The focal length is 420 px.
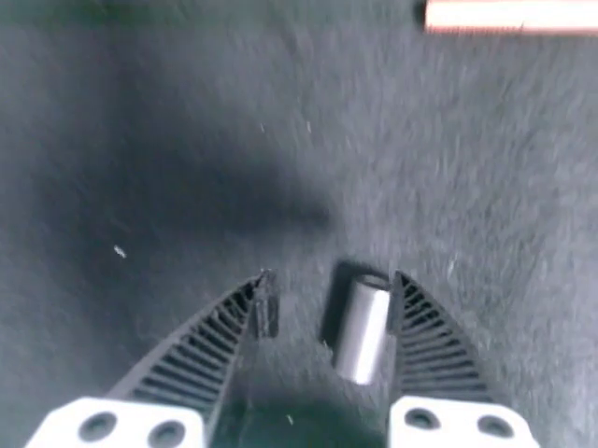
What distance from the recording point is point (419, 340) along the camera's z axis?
0.097 m

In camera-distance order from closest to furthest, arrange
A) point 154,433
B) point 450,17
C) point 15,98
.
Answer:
point 154,433 < point 450,17 < point 15,98

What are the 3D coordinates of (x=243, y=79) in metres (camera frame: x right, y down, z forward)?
(-0.020, -0.053, 0.164)

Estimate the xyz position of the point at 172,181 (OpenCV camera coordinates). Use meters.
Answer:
(-0.050, -0.015, 0.175)

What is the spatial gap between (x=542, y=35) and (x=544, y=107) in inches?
0.96

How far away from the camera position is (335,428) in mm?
179

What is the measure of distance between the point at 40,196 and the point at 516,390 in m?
0.213

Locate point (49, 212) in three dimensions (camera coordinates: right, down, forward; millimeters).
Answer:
(-108, -2, 189)

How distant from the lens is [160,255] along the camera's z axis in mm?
181

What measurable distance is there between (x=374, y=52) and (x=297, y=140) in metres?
0.042

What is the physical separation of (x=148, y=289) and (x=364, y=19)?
139mm

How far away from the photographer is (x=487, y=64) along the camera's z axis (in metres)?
0.149

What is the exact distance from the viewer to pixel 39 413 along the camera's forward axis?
20.4 centimetres

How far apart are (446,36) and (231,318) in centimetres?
12.1

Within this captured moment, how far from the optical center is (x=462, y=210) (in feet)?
0.515

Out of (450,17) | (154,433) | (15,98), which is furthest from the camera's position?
(15,98)

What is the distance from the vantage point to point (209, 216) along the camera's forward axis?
0.571 feet

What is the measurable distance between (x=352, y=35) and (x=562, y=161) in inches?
3.43

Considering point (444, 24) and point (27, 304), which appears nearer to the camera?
point (444, 24)

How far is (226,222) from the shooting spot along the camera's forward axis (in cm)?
17.3

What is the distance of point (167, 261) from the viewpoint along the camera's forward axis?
180 millimetres

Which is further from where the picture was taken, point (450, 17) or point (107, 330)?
point (107, 330)
